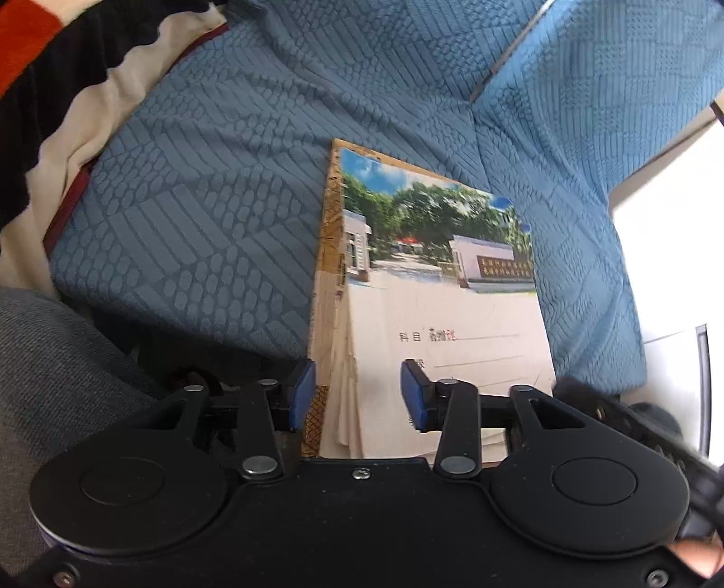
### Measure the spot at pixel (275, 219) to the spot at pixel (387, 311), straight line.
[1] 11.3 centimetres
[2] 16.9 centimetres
1

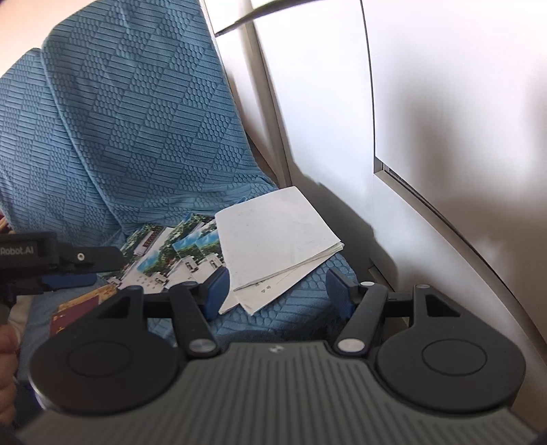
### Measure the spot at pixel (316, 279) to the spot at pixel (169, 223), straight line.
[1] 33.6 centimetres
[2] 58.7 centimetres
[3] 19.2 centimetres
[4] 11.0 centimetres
1

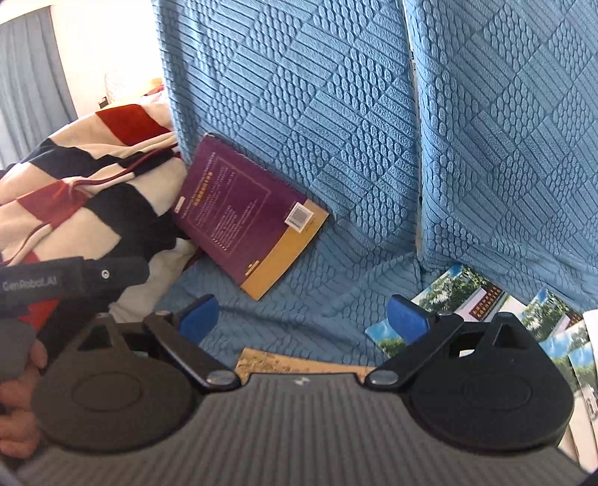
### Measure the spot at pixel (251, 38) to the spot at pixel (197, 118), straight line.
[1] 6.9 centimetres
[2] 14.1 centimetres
2

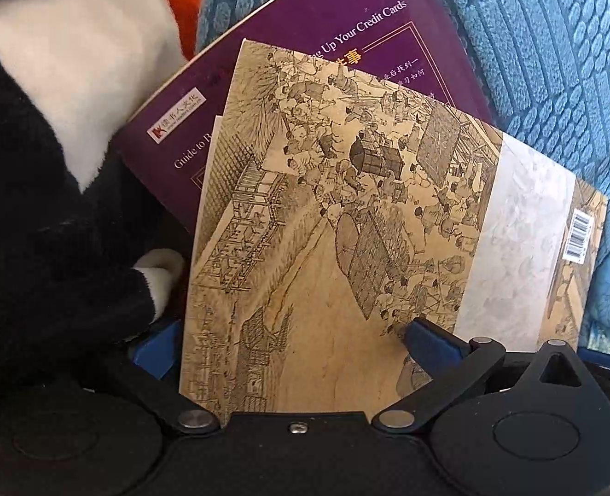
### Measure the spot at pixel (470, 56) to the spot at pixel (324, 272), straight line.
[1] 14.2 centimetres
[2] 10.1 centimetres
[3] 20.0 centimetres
1

